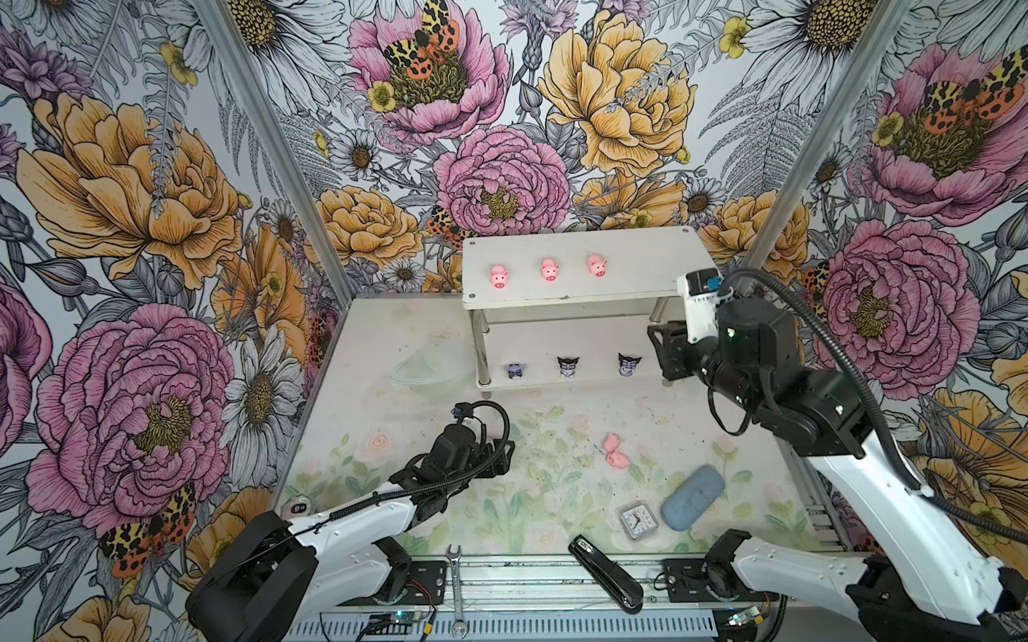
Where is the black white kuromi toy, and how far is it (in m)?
(567, 366), 0.939 m
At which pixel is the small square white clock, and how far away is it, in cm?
(640, 521), 80.5 cm
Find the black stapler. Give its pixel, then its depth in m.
(614, 582), 0.706 m
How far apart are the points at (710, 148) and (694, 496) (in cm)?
77.4
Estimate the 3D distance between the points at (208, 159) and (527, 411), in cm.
79.9
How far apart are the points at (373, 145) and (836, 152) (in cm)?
101.7
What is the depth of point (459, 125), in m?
0.89
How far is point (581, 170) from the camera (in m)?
0.97
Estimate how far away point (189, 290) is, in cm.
67.5
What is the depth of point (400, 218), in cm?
106.2
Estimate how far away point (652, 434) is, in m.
0.96
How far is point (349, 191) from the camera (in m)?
0.99
